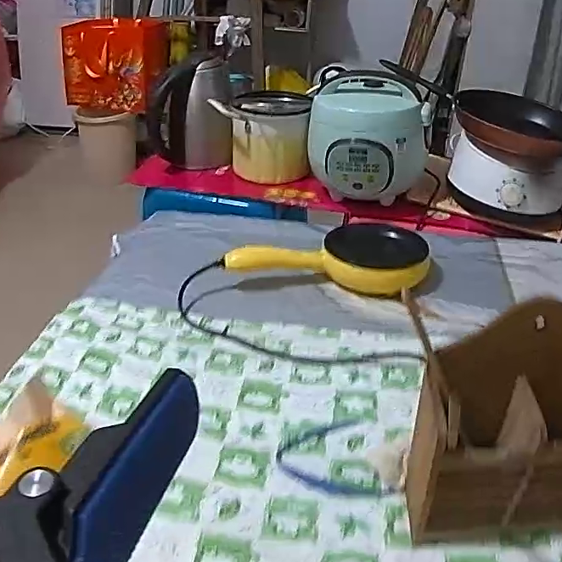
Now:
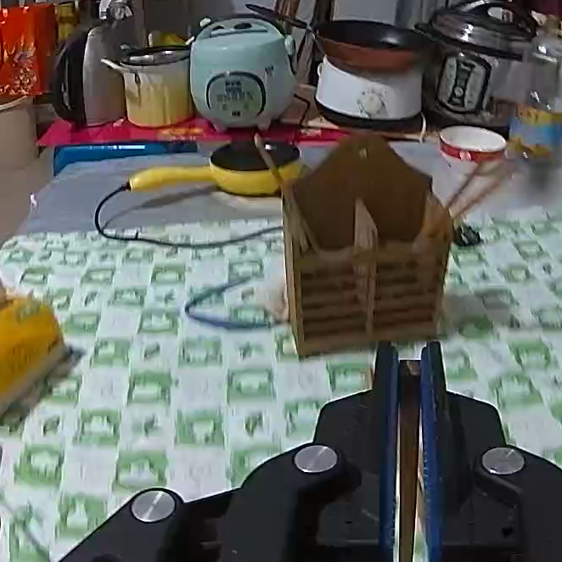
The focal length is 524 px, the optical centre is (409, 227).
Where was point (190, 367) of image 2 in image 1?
[276, 540]
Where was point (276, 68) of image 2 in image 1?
[409, 140]
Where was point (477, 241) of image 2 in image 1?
out of view
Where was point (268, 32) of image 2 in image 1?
[403, 96]
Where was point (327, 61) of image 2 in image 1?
[466, 138]
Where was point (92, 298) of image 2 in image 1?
hidden
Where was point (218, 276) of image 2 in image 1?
[321, 410]
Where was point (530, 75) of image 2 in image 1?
out of view
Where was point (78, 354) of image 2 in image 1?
hidden
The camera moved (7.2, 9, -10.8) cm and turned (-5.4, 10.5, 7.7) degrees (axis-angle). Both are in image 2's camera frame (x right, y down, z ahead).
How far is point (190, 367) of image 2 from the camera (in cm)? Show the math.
Match in image 1: (276, 540)
Lens distortion: too large to triangulate
Depth by eye ≈ 44.5 cm
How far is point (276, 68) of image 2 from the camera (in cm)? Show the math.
Match in image 1: (409, 140)
Lens distortion: too large to triangulate
Depth by eye ≈ 95.5 cm
